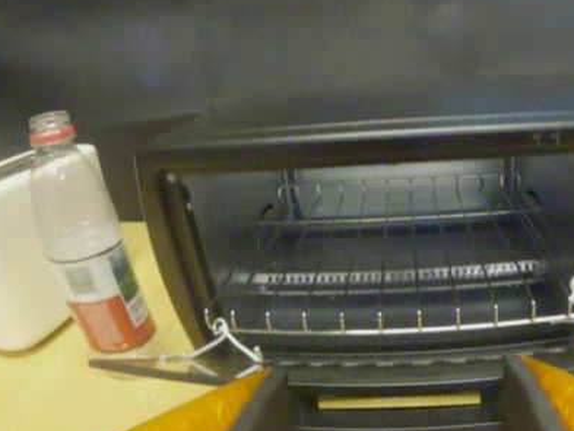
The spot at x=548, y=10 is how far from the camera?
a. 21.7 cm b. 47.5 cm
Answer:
b
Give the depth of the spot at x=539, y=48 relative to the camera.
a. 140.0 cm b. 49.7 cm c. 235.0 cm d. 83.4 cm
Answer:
b
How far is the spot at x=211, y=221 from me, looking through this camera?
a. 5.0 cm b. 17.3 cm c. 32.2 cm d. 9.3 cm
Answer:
c
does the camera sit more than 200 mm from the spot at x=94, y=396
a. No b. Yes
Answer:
b
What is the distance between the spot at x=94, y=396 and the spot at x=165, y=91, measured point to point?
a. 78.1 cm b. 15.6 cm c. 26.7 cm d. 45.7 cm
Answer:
d
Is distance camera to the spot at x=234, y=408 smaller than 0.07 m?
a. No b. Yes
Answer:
a
